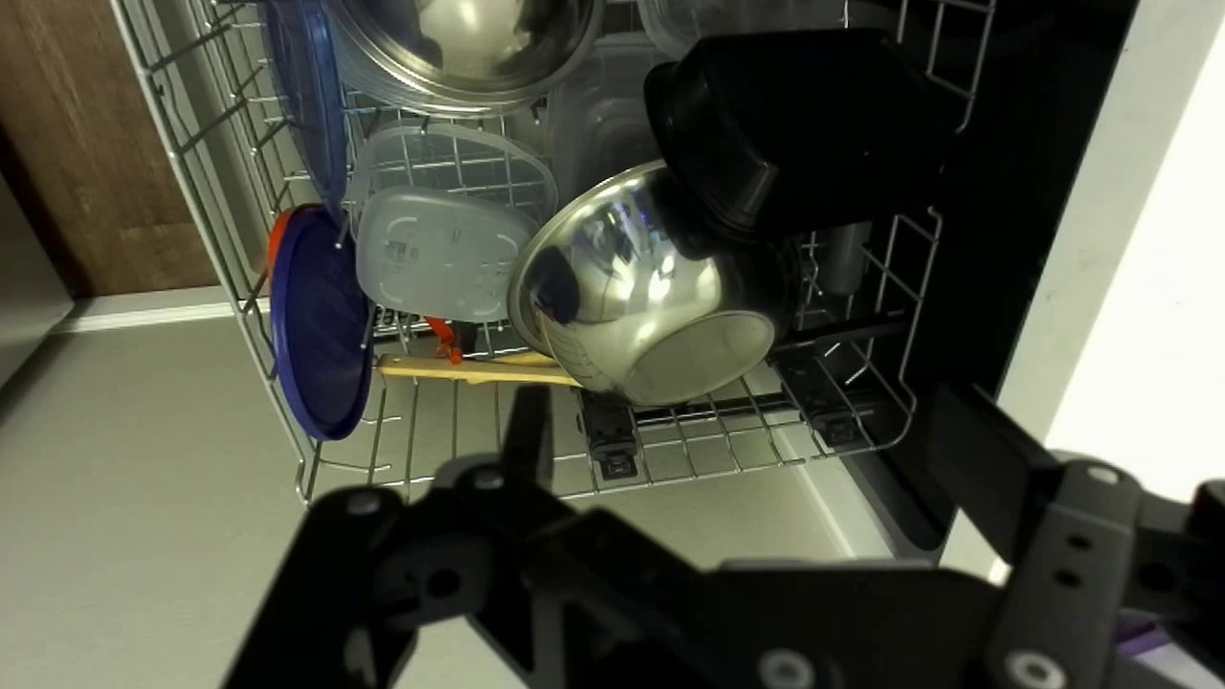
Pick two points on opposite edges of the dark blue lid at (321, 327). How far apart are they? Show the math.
Real size ~ 18.0 cm
Edges: (319, 207), (324, 439)
Apparent size = sqrt((324 - 319)**2 + (439 - 207)**2) = 232 px
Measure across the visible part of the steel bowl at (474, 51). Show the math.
Real size ~ 14.8 cm
Edges: (366, 53), (585, 53)
Apparent size = 585 - 366 = 219 px
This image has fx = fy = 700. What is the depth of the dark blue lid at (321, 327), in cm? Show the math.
Distance from the camera = focal length * real size / apparent size = 700 * 18.0 / 232 = 54.3 cm
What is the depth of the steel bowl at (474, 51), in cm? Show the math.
Distance from the camera = focal length * real size / apparent size = 700 * 14.8 / 219 = 47.3 cm
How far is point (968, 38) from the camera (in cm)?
49.5
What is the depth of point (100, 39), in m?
0.947
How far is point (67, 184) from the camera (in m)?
1.050
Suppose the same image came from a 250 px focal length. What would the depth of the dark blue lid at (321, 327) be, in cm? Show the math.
Distance from the camera = focal length * real size / apparent size = 250 * 18.0 / 232 = 19.4 cm
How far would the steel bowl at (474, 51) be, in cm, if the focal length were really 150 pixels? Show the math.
Distance from the camera = focal length * real size / apparent size = 150 * 14.8 / 219 = 10.1 cm
